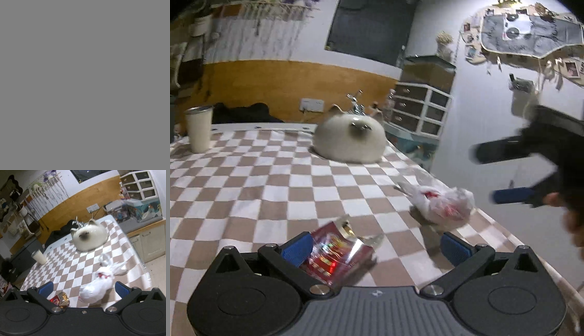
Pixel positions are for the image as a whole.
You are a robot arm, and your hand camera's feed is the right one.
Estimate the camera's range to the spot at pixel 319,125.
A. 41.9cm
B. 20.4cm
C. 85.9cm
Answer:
A.
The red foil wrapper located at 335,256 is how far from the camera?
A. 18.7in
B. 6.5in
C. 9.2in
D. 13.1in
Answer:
B.
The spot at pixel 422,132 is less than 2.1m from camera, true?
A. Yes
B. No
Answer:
A.
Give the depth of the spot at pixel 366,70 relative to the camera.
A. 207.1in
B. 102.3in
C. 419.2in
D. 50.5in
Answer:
D.
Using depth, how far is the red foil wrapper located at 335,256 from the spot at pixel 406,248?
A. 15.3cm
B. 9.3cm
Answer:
B.
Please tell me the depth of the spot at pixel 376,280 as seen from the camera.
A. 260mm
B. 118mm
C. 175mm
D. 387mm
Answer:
C.
